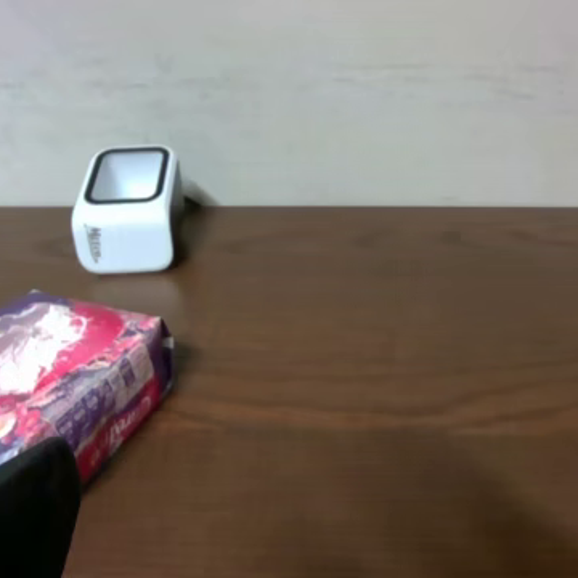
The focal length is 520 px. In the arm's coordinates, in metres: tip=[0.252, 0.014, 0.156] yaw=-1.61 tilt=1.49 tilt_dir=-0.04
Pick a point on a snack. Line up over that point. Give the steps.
Snack: at (55, 370)
Spot straight below the gripper: below the image
Offset right in the image ≈ -0.152 m
Offset up in the image ≈ 0.161 m
Image right, in the arm's axes = (cos(yaw), sin(yaw)) = (cos(-1.61), sin(-1.61)) = (-0.039, -0.999)
Image up, in the arm's axes = (-sin(yaw), cos(yaw)) = (0.999, -0.039)
Move = offset right × image right + offset up × image up = -0.152 × (-0.039, -0.999) + 0.161 × (0.999, -0.039) = (0.167, 0.146) m
Target = tip + move = (0.252, 0.014) + (0.167, 0.146) = (0.419, 0.160) m
Length of the move = √(0.167² + 0.146²) = 0.222 m
Lined up before moving (within 0.02 m)? 0.222 ≥ 0.02, so no
